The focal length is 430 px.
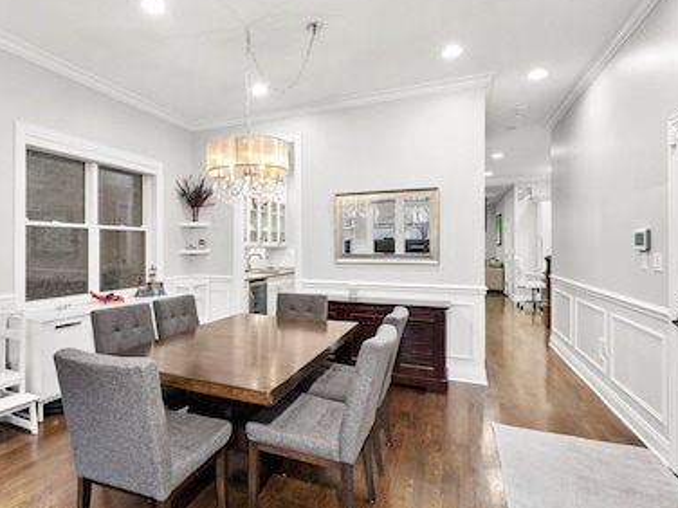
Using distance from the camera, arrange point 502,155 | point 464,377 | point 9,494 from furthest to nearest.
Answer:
point 502,155 > point 464,377 > point 9,494

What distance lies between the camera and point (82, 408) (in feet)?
4.91

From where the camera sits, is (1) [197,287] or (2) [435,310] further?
(1) [197,287]

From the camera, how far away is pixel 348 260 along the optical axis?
4729mm

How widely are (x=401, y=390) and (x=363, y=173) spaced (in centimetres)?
221

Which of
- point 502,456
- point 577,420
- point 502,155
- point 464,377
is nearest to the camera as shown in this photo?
point 502,456

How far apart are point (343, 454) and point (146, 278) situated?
3449mm

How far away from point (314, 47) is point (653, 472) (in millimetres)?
3622

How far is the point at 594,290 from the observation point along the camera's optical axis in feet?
14.7

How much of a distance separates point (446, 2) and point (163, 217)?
11.3 ft

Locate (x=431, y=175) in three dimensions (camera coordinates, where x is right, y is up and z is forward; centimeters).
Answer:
(86, 80, 451)

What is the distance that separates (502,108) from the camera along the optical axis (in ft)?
18.1

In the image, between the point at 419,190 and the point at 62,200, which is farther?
the point at 419,190

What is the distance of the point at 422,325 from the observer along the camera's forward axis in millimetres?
4205

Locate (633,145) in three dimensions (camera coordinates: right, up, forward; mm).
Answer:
(2089, 818, 3620)

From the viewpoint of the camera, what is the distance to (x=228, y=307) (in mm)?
5128

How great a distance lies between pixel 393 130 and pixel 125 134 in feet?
9.23

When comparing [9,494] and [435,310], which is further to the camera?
[435,310]

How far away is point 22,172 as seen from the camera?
292 cm

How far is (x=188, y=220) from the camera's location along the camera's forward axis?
510 cm

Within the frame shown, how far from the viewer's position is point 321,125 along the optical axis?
478 cm

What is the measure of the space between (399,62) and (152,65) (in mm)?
2180

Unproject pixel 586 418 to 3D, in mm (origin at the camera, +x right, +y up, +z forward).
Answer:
(1835, -1267, 3794)
